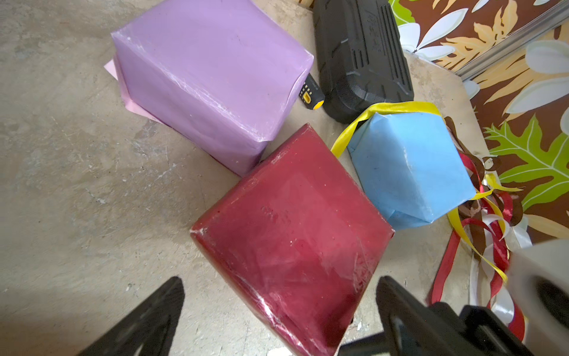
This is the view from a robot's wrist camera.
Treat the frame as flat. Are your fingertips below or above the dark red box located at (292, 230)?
below

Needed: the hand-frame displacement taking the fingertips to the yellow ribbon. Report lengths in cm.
16.0 cm to the right / 4.4 cm up / 22.0 cm forward

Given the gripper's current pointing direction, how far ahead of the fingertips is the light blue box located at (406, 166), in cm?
15.0 cm

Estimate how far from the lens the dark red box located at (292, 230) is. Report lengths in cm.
15.6 cm

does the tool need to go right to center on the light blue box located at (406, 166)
yes

